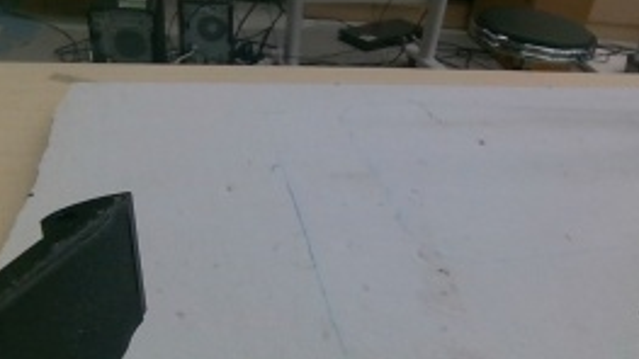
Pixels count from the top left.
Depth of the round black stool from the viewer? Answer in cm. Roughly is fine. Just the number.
129
